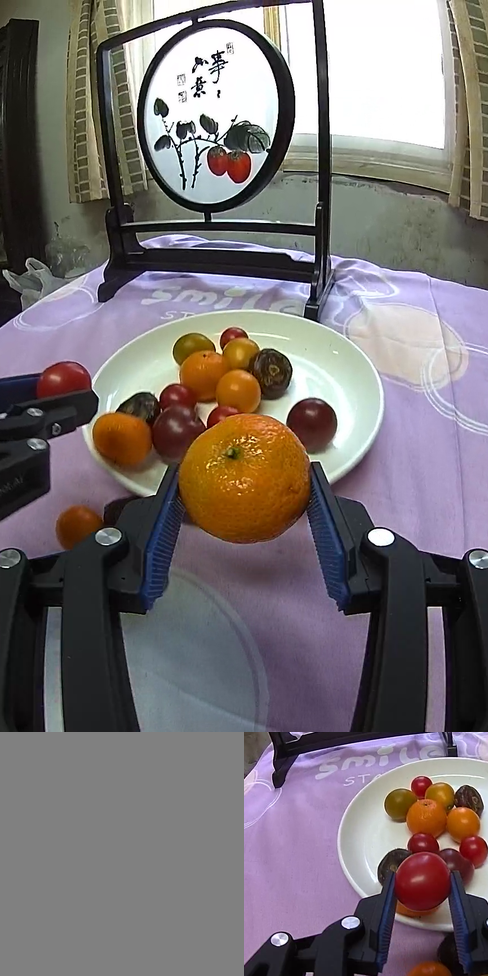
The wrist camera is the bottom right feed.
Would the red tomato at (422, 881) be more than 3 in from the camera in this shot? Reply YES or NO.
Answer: YES
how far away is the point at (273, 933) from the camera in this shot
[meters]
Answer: 0.240 m
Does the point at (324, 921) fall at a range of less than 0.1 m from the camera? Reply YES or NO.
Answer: NO
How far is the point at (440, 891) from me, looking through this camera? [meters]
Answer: 0.103 m
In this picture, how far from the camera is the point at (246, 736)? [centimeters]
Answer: 104.3 cm
